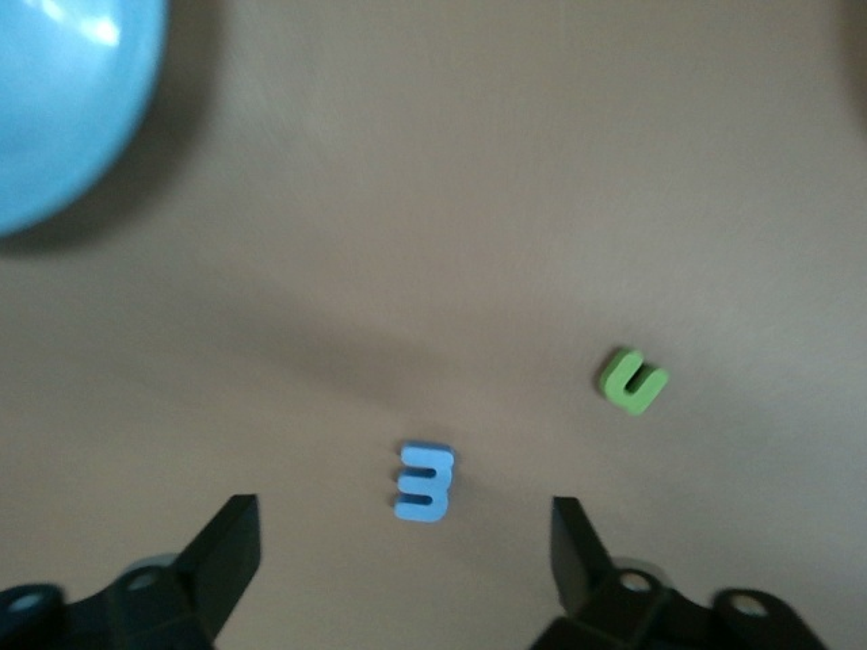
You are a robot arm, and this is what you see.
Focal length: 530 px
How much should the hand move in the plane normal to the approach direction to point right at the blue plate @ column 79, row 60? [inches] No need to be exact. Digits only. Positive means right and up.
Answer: (-5, 6)
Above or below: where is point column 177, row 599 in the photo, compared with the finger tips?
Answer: below
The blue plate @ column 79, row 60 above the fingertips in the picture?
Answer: yes
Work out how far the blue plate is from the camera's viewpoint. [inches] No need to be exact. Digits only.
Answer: 8
